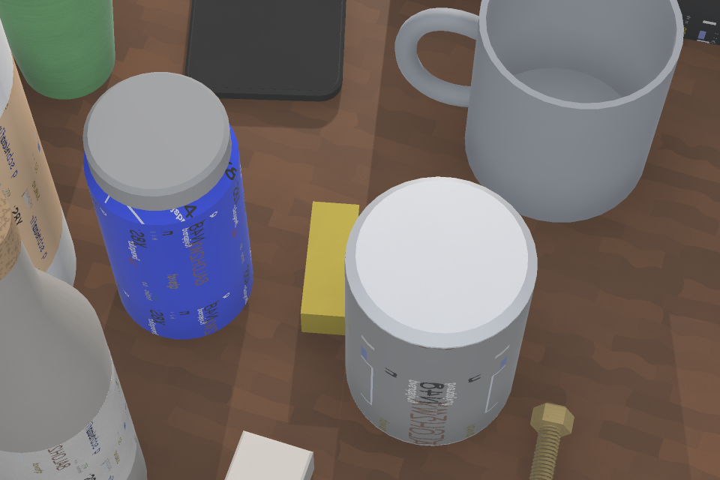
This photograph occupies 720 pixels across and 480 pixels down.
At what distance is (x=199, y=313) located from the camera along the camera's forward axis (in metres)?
0.691

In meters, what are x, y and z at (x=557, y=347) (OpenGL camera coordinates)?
(0.088, -0.048, -0.716)

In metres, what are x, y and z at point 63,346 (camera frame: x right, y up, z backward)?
(-0.100, -0.036, -0.540)

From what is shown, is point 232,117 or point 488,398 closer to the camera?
point 488,398

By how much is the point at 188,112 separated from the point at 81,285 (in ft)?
0.474

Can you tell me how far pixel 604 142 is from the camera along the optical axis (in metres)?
0.686

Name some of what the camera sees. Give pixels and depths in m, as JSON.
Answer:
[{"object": "block", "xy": [326, 268], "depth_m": 0.712}, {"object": "can", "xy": [436, 308], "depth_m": 0.602}]

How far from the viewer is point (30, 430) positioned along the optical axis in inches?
21.74

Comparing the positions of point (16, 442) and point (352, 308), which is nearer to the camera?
point (16, 442)

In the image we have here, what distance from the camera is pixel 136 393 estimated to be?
2.311 ft

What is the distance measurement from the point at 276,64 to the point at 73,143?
104 millimetres

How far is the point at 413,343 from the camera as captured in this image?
0.600m

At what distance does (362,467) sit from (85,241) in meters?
0.168

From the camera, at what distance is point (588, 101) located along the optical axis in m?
0.773

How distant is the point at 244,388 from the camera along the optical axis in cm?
70.6

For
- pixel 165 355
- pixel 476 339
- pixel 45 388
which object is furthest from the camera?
pixel 165 355

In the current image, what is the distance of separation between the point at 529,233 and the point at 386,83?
184mm

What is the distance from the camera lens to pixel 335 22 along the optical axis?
2.587 ft
